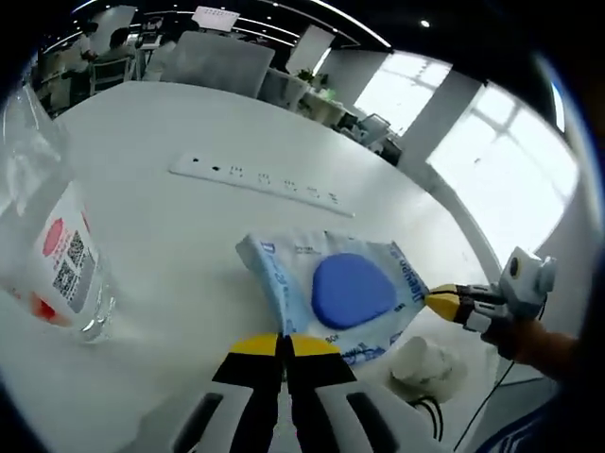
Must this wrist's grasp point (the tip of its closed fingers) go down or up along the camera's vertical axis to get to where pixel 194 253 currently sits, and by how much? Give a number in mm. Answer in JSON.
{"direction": "up", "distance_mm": 39}

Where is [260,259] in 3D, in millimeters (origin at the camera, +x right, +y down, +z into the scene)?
(-22, 12, 131)

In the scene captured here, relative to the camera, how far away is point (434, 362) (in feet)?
0.44

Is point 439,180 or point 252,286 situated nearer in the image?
point 252,286

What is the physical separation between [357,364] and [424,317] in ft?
0.51

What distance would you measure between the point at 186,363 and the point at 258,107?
0.64m

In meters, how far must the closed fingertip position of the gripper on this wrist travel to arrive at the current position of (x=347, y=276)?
0.07

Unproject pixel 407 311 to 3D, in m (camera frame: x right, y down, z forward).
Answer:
(0.129, 0.081, 0.189)

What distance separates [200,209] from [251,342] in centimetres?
15.7

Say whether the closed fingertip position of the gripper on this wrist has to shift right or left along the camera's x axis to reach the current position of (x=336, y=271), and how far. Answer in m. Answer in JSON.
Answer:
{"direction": "right", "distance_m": 0.039}

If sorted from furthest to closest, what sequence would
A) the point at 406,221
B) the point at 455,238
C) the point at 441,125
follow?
the point at 441,125, the point at 455,238, the point at 406,221

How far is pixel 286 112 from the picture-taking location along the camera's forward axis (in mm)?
571

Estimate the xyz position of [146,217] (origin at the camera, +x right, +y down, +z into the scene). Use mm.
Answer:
(-148, -23, 163)

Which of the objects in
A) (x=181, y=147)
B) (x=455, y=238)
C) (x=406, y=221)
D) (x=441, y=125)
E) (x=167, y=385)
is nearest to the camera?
(x=167, y=385)

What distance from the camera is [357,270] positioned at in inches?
6.95

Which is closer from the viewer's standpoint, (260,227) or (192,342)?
(192,342)

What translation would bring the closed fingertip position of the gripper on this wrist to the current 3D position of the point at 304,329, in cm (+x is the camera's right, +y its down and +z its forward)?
(1.0, 1.1, 0.4)

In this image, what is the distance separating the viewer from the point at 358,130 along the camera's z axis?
2.17 meters

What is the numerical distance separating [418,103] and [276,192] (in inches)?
139.22

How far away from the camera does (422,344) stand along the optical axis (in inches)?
6.02

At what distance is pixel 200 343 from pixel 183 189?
169 millimetres

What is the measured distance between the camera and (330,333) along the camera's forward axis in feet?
0.45

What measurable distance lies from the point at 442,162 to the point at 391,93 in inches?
72.62

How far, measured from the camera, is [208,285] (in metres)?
0.15

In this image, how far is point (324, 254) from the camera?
0.18 meters

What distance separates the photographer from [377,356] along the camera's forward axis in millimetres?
144

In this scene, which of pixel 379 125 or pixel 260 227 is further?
pixel 379 125
